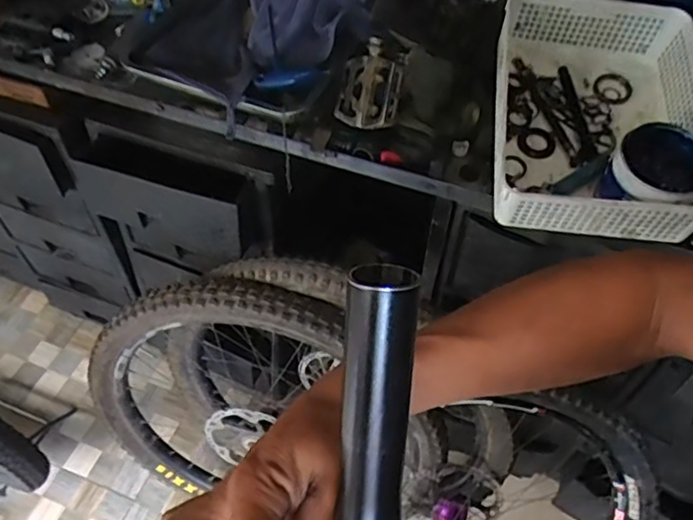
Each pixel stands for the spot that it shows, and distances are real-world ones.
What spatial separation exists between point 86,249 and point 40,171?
27.9 centimetres

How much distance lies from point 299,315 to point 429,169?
299 millimetres

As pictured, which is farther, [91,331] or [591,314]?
[91,331]

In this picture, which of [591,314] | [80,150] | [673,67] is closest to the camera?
[591,314]

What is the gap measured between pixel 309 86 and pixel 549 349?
0.530 meters

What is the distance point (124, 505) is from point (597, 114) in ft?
4.173

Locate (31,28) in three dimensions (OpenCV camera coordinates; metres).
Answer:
(-0.498, -0.365, 0.941)

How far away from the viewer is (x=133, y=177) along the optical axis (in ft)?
3.221

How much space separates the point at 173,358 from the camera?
120.7cm

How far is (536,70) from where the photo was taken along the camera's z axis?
853mm

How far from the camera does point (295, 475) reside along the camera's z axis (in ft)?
0.968

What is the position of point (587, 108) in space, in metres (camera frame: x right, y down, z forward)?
(0.332, -0.209, 0.820)

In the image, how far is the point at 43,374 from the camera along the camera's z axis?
61.61 inches

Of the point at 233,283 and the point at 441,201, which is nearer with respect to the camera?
the point at 441,201

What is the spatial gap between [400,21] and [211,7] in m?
0.291

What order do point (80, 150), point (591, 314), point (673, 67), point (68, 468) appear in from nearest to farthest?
1. point (591, 314)
2. point (673, 67)
3. point (80, 150)
4. point (68, 468)

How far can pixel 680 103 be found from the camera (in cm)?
78.8

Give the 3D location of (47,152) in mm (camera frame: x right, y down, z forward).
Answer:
(-526, -190, 1047)

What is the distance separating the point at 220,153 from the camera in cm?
97.1

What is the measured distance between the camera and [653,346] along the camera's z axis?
0.388 meters

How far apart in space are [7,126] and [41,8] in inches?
8.33

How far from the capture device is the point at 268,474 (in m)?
0.291

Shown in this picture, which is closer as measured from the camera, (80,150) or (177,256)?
(80,150)
